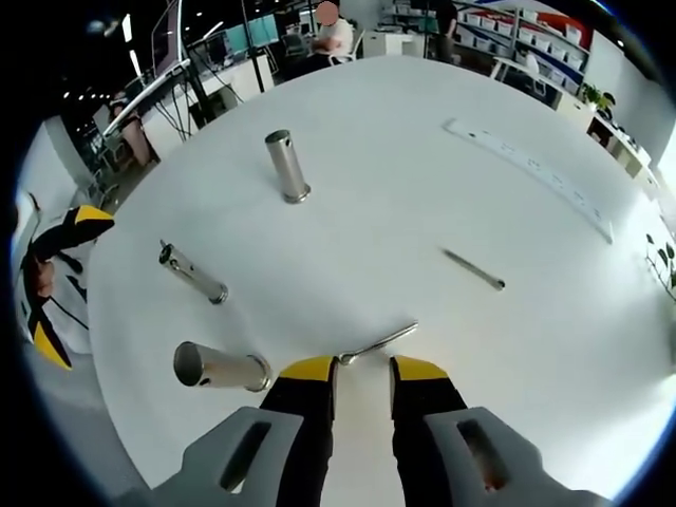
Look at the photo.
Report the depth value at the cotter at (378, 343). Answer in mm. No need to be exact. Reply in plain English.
The cotter at (378, 343) lies at roughly 128 mm from the camera.
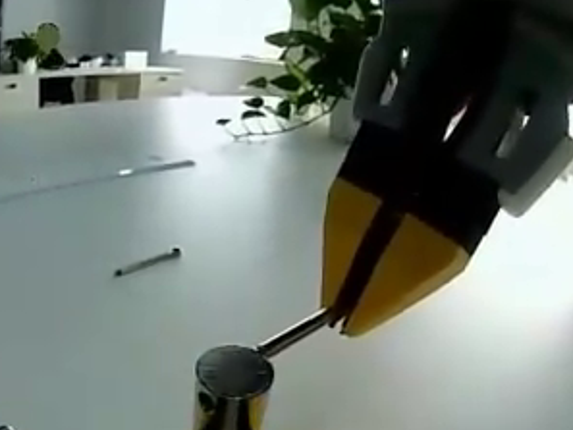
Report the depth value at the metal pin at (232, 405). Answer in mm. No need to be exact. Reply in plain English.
The metal pin at (232, 405) lies at roughly 90 mm from the camera.
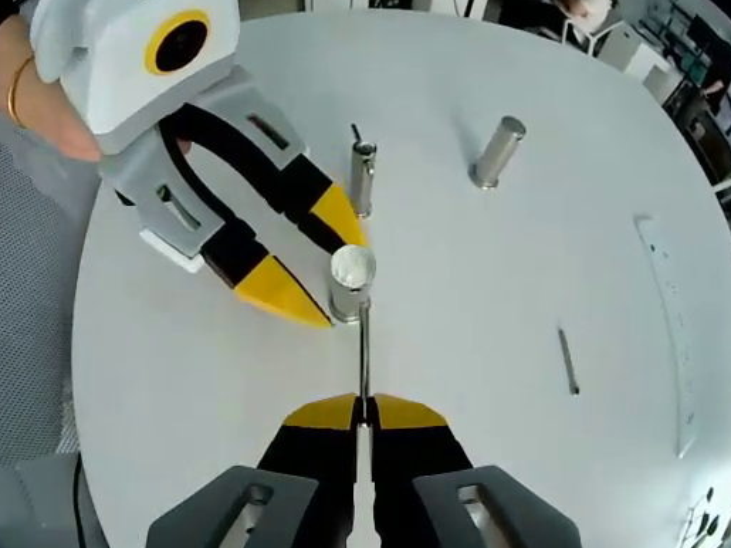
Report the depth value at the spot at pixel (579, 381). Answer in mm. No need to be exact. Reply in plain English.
The spot at pixel (579, 381) lies at roughly 176 mm from the camera.
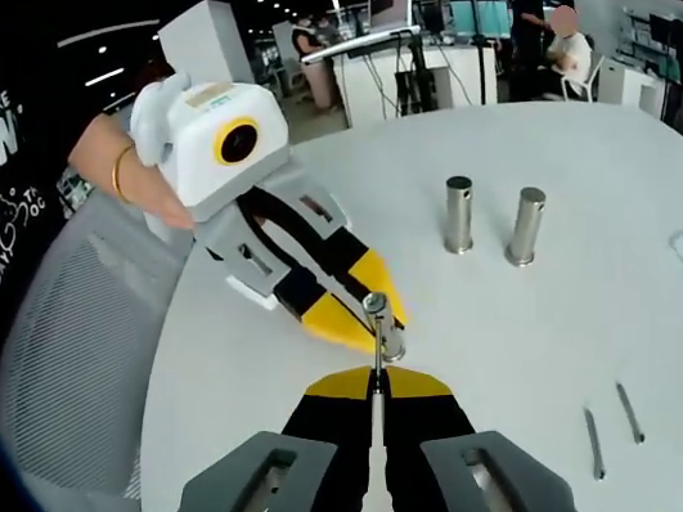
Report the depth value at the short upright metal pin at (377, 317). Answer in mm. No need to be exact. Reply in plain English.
The short upright metal pin at (377, 317) lies at roughly 127 mm from the camera.
